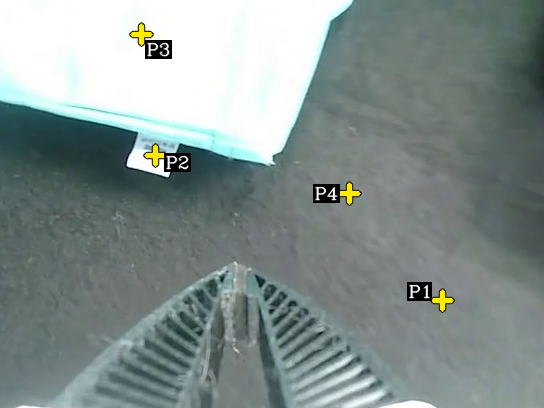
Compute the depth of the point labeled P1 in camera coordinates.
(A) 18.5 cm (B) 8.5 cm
(A) 18.5 cm
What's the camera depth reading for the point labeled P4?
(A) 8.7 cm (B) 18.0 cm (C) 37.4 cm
(B) 18.0 cm
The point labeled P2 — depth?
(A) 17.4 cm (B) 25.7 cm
(A) 17.4 cm
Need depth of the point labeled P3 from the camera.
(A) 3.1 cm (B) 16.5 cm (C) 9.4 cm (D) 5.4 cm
(B) 16.5 cm
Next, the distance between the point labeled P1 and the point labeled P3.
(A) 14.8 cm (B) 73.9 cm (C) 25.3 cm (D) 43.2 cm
(A) 14.8 cm
